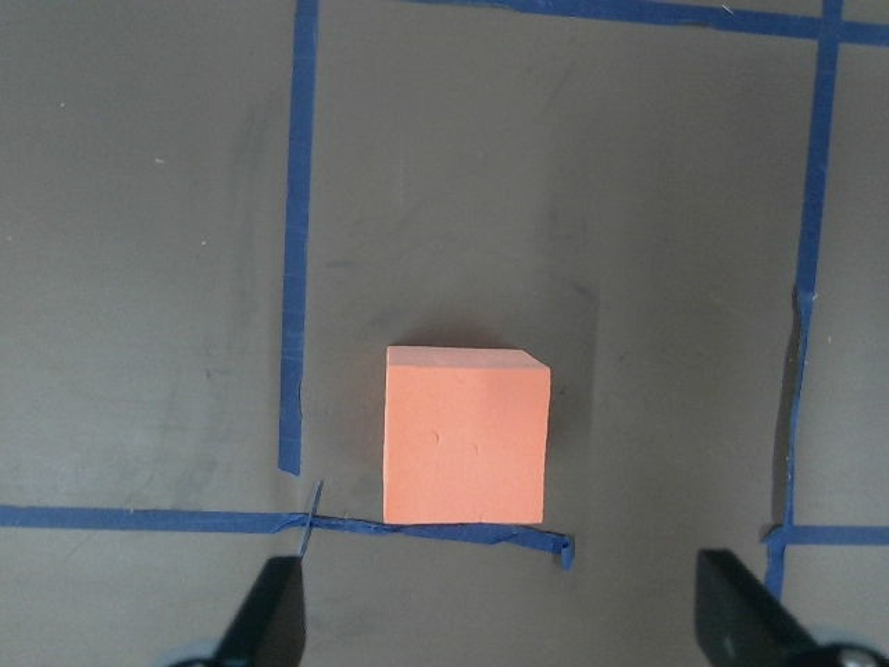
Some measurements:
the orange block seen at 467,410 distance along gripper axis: 0.08 m
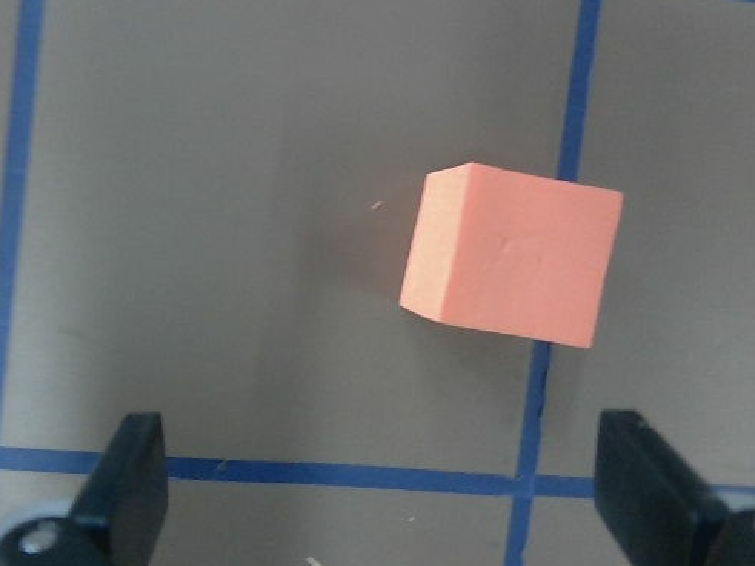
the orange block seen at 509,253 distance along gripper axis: 0.11 m
